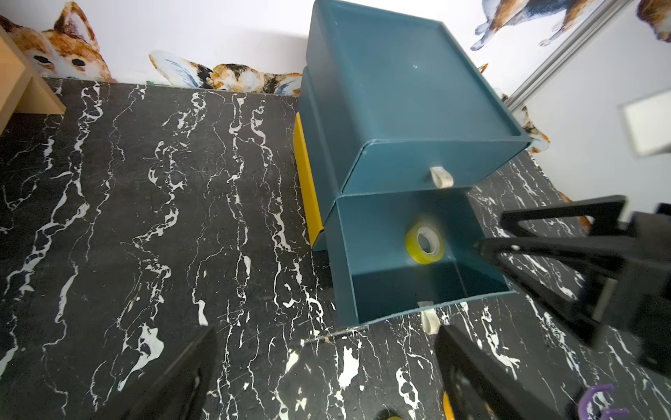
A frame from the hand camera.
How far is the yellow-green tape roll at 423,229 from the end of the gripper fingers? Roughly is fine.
10 inches.
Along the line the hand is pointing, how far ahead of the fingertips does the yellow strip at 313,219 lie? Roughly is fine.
9 inches.
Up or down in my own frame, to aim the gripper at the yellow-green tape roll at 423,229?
Down.
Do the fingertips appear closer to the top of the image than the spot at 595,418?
Yes.
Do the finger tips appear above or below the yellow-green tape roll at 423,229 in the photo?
The finger tips appear below the yellow-green tape roll at 423,229 in the photo.
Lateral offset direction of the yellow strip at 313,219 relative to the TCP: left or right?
Left.
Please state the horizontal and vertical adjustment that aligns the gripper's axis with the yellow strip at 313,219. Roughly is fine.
1 inch left and 3 inches down.
